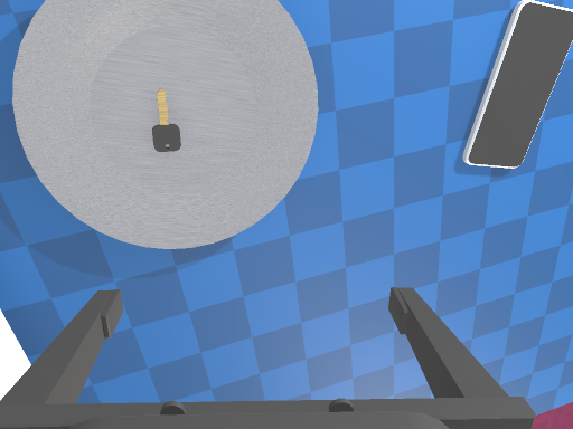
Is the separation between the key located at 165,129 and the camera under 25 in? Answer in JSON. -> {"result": true}
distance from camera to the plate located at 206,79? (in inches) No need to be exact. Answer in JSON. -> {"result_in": 14}
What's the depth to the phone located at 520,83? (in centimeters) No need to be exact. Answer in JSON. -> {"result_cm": 45}
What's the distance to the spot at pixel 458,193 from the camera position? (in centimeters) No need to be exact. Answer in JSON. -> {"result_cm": 50}
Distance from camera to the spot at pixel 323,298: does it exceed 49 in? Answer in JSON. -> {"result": false}
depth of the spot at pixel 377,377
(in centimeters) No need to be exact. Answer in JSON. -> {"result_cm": 59}
